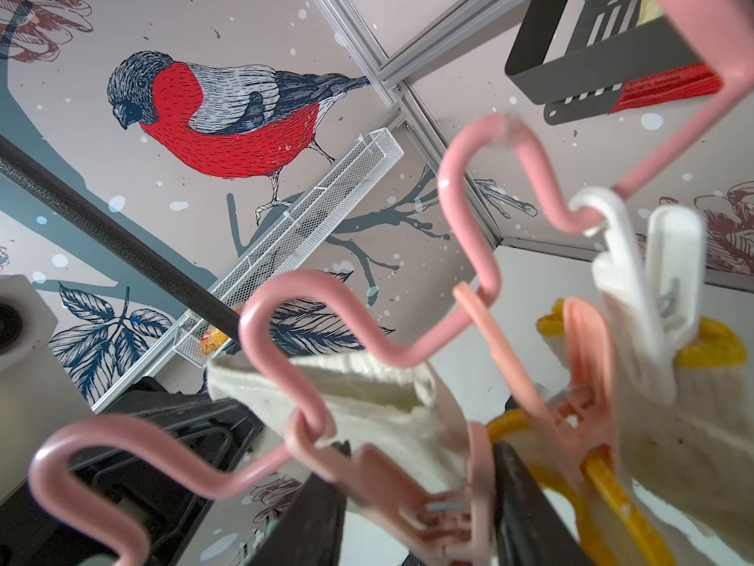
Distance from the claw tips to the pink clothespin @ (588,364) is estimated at 6.0 centimeters.
